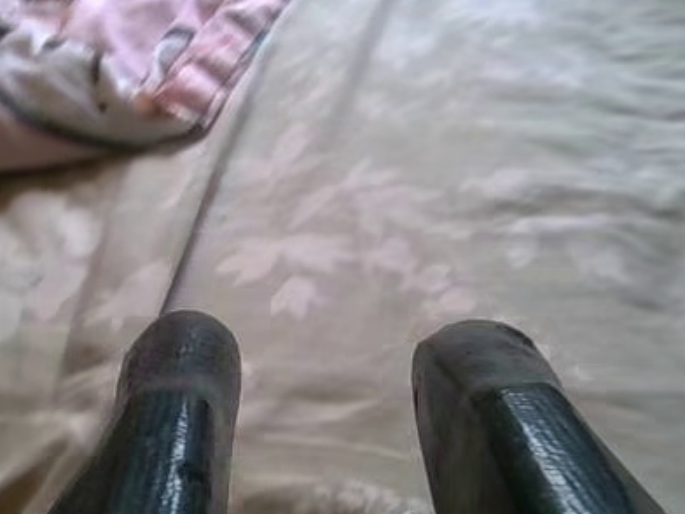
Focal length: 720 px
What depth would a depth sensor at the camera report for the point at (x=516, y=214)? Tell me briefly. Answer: It's about 45.3 centimetres away.
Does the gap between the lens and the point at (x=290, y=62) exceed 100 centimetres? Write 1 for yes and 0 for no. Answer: 0
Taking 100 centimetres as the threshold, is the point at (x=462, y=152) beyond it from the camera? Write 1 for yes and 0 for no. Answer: 0
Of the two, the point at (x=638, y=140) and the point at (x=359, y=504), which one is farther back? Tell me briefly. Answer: It would be the point at (x=638, y=140).
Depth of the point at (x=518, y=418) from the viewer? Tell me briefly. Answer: 7.2 centimetres from the camera.
